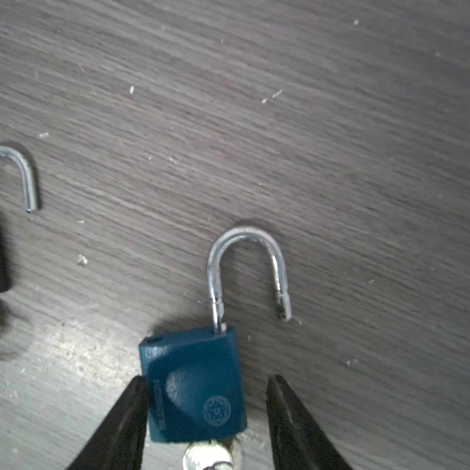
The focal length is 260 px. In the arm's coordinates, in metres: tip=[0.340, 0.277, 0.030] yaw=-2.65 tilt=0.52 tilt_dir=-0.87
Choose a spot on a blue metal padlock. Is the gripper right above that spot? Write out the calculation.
Blue metal padlock: pixel (196, 386)
Spot straight below the gripper: (206, 386)
Gap right in the image: about -0.004 m
Gap up in the image: about 0.000 m
Image right, in the arm's axes = (cos(yaw), sin(yaw)) = (cos(-2.65), sin(-2.65)) = (-0.882, -0.472)
Image up, in the arm's axes = (-sin(yaw), cos(yaw)) = (0.472, -0.882)
Move = gap right * image right + gap up * image up = -0.004 * (-0.882, -0.472) + 0.000 * (0.472, -0.882) = (0.004, 0.002) m
Goal = tip + move = (0.340, 0.277) + (0.004, 0.002) = (0.344, 0.279) m
Length of the move = sqrt(0.004^2 + 0.002^2) = 0.004 m
Lined up (within 0.02 m)? 0.004 < 0.02, so yes
